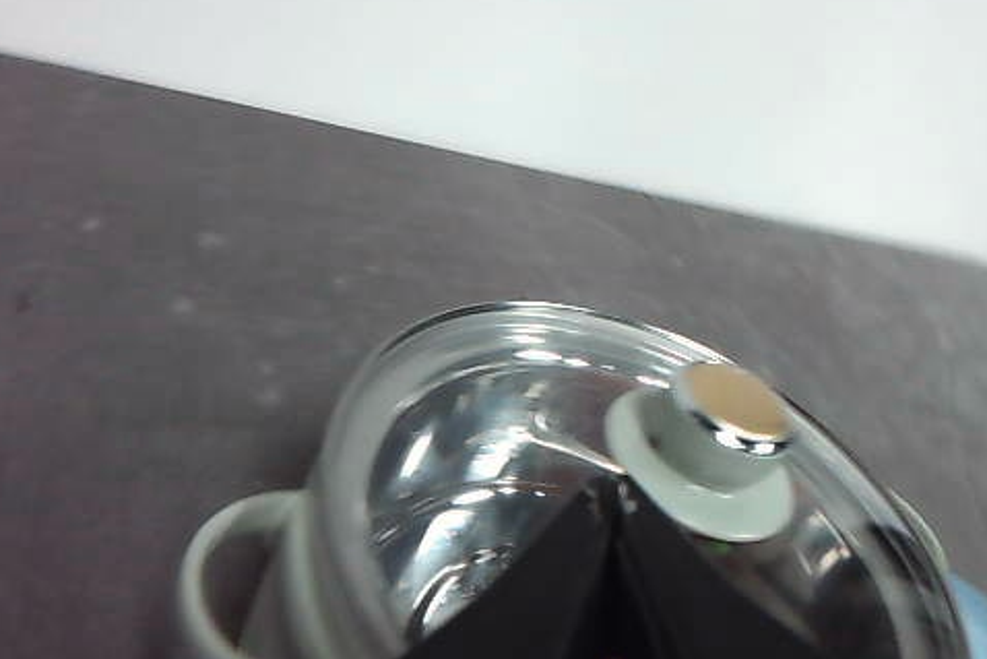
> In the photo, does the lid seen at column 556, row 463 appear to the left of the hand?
Yes
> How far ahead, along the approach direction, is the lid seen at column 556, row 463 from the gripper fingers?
24.7 cm
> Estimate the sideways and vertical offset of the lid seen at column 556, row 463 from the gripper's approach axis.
Left by 2.4 cm; down by 13.2 cm
